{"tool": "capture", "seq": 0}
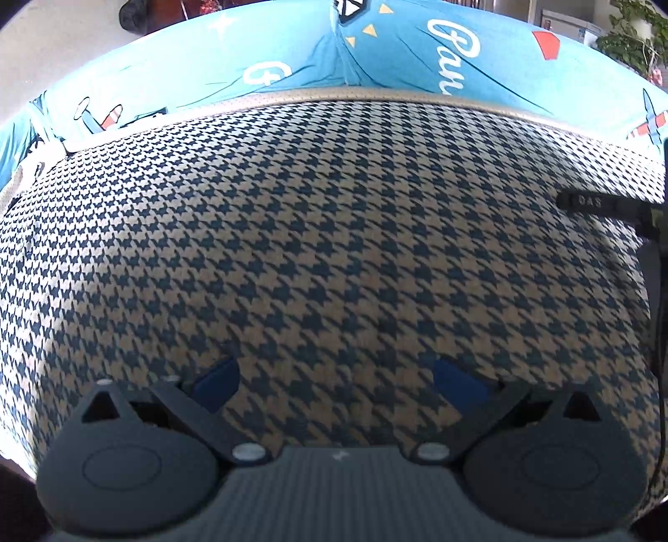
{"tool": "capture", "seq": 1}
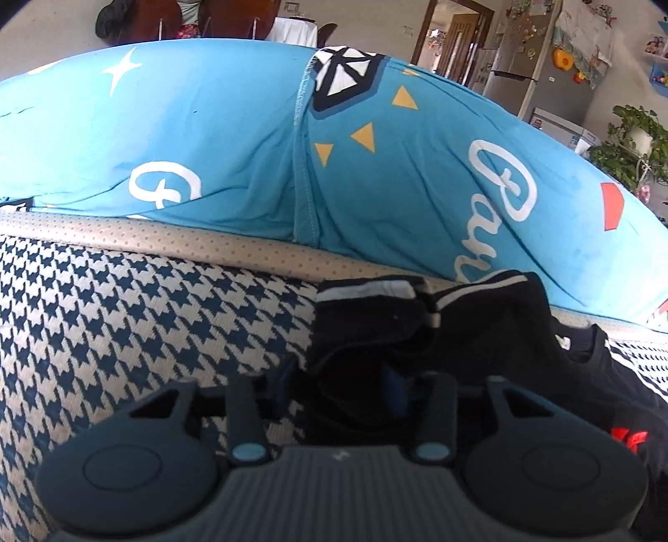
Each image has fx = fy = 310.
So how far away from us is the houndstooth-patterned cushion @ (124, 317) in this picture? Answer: about 171 millimetres
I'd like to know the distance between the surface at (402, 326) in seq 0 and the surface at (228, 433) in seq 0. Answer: about 139 millimetres
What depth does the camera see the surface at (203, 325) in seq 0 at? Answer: about 194 millimetres
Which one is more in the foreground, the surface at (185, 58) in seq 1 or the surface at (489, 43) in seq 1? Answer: the surface at (185, 58) in seq 1
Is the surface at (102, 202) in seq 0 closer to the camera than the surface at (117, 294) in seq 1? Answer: nope
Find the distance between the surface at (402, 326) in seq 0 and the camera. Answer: about 188 millimetres
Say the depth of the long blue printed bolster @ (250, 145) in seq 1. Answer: about 213 millimetres
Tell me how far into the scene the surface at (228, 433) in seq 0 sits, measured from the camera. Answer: about 66 millimetres
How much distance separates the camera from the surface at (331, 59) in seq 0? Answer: about 372 millimetres
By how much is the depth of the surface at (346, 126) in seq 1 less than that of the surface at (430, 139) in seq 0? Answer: 101 millimetres
